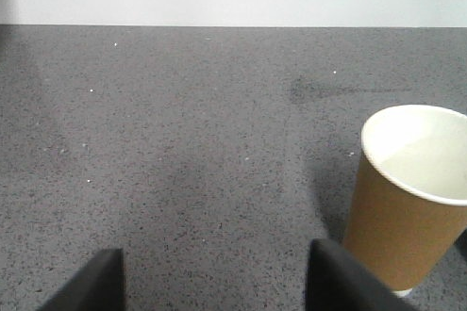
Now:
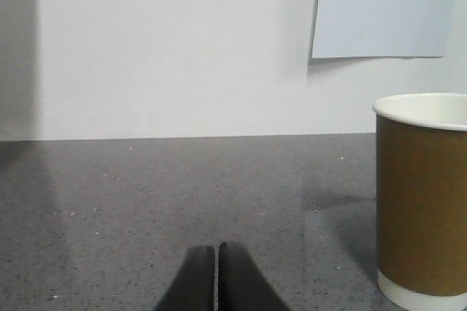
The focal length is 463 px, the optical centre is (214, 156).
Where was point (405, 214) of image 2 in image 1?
[372, 232]
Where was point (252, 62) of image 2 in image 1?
out of view
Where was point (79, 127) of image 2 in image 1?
[58, 13]
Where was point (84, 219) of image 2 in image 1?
[74, 159]
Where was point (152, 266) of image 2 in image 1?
[141, 229]
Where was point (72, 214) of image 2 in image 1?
[62, 151]
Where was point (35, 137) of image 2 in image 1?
[12, 20]
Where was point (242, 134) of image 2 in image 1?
[235, 25]
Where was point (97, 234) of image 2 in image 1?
[88, 182]
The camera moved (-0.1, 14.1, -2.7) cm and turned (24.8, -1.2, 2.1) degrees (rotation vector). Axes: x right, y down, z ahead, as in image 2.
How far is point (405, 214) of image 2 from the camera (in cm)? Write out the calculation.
Same point in image 1: (372, 232)
Lens distortion: small
Without the rotation = (372, 232) rotated by (-24.8, 1.2, -2.1) degrees = (422, 464)
Disparity in y = 464 − 214 = 250 px
Pixels from centre = 464 − 156 = 308 px
Depth = (focal length × move down − pixels from centre × move ahead) / disparity = (463 × 14.1 − 308 × (-2.7)) / 250 = (6528.3 − (-831.6)) / 250 = 7359.9 / 250 = 29.4 cm
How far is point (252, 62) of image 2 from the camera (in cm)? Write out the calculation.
Same point in image 1: out of view, so can't triangulate
Depth ≈ 67.0 cm
